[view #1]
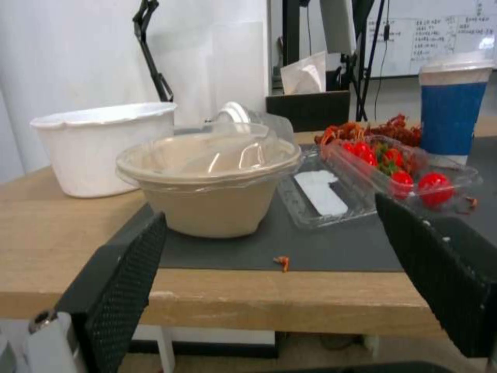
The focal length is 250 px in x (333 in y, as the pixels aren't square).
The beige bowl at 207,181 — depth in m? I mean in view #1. Looks like 0.205 meters.
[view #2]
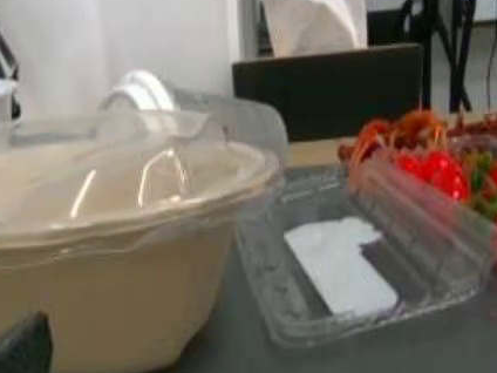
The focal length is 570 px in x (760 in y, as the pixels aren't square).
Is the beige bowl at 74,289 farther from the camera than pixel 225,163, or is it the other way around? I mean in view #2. I'd go with pixel 225,163.
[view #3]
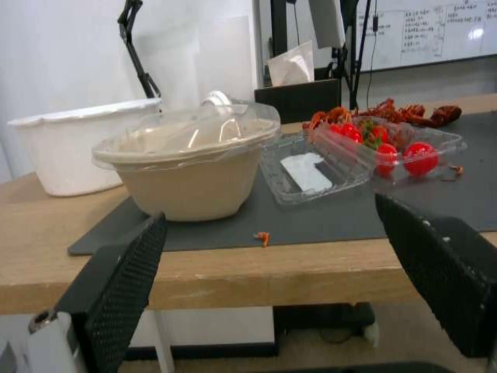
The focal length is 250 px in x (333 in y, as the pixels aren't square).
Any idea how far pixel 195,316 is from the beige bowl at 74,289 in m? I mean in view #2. Roughly 0.058 meters in a straight line.
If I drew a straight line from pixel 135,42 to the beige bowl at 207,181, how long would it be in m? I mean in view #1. Close to 0.748 meters.
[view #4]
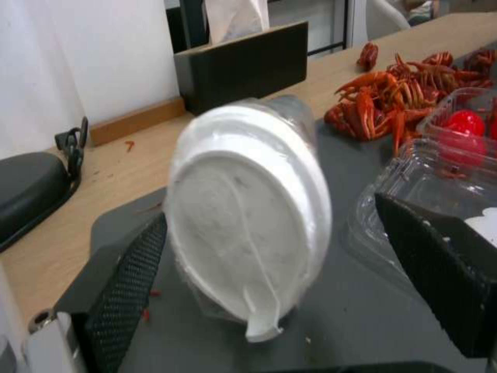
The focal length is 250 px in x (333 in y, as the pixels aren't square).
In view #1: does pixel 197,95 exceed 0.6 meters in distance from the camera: Yes.
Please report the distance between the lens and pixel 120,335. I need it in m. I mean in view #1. 0.079 meters.
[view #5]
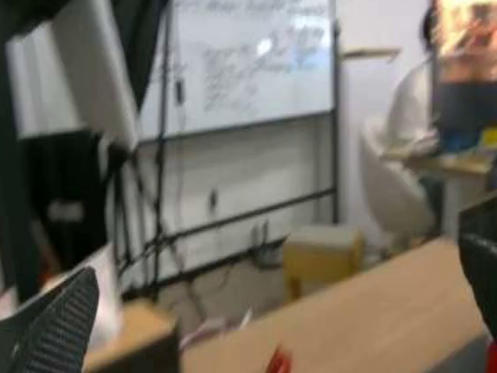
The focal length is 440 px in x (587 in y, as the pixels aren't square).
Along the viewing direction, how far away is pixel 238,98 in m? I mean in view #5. The camera is 2.667 meters from pixel 238,98.
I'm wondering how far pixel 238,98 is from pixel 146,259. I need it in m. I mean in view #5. 0.902 meters
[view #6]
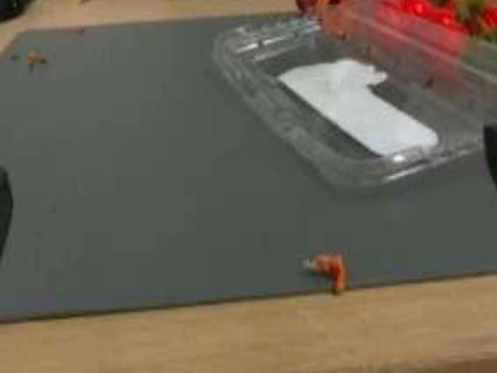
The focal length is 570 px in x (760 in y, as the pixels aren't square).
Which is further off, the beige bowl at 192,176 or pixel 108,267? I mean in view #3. My answer is the beige bowl at 192,176.
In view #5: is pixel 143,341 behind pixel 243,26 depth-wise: No.
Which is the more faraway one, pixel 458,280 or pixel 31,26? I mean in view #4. Pixel 31,26 is the farther one.
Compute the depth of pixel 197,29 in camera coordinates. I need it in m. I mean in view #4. 0.592 meters.
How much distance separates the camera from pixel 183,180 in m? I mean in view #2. The depth is 0.223 meters.
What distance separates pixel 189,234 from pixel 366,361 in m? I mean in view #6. Straight line: 0.080 meters.
